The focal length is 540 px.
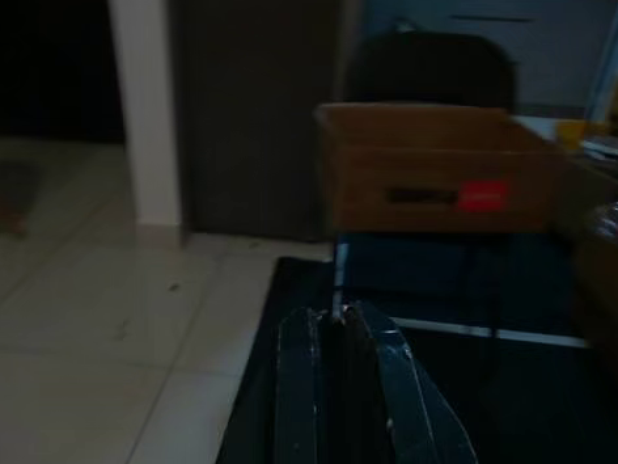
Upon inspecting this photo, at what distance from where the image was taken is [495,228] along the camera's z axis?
1.012m

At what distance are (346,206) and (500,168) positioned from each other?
277 millimetres

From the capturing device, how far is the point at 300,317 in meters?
0.095

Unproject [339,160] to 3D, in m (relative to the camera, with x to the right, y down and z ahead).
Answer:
(0.053, -0.121, 0.925)

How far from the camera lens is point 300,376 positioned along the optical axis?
0.079 m

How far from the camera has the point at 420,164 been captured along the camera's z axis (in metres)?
0.930

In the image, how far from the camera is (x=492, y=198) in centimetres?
98.0

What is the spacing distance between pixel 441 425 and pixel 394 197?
89.9 centimetres

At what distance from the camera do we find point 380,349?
0.084 meters

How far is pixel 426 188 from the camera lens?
953mm

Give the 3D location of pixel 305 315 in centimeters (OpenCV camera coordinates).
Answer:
(-0.1, 1.5, 9.8)

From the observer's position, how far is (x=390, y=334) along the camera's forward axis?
8.9cm

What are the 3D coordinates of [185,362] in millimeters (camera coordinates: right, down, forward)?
(-276, 291, 1184)

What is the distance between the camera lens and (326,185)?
1.052 m
